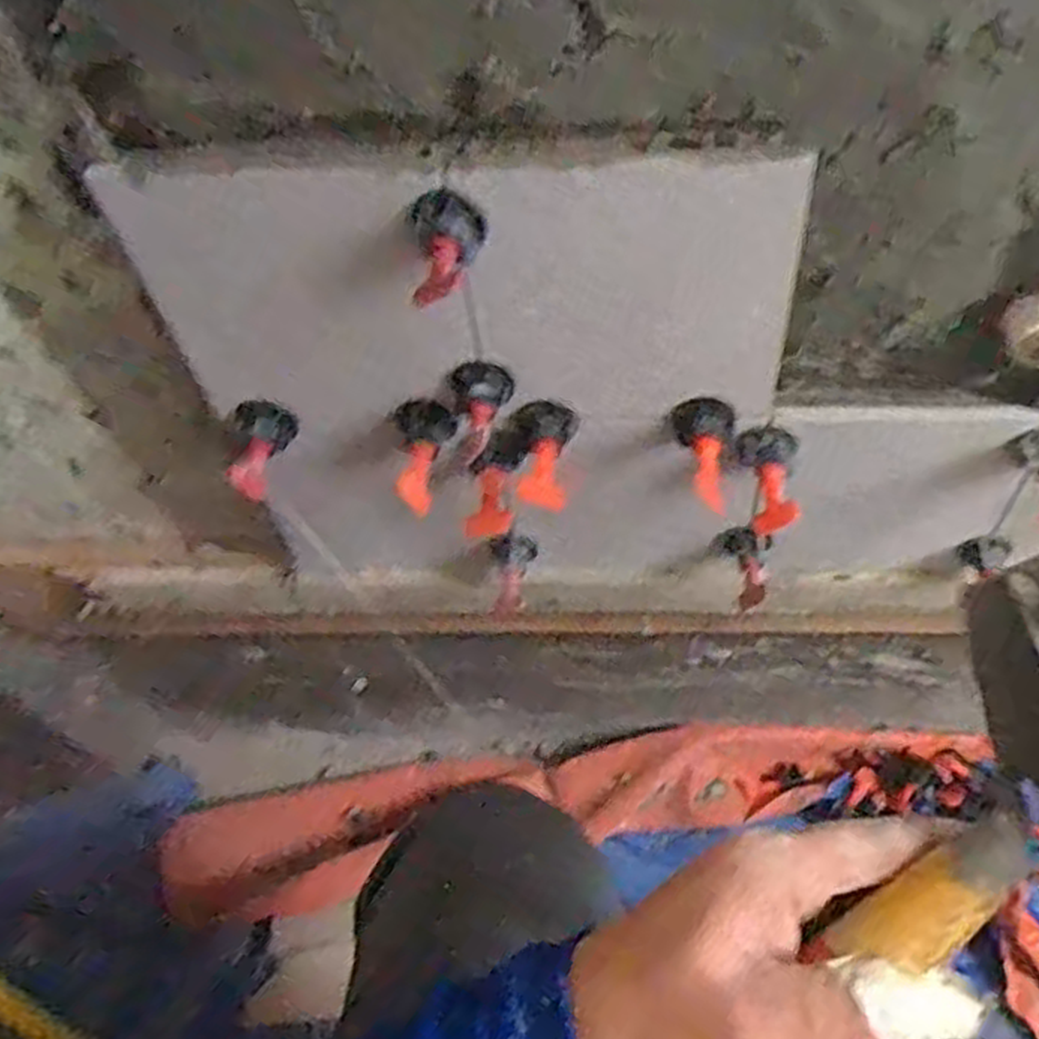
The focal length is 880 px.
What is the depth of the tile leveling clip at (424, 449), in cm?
46.4
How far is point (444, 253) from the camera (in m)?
0.35
